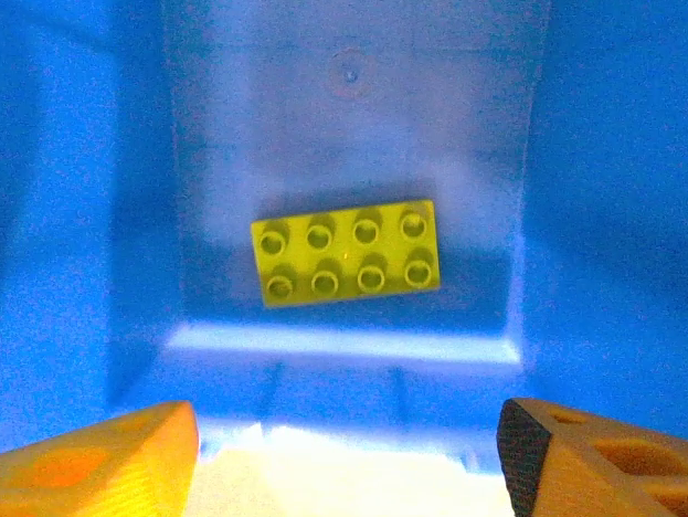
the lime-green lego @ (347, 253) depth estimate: 15.5 cm
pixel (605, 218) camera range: 11.5 cm
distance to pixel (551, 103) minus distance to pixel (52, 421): 2.6 cm
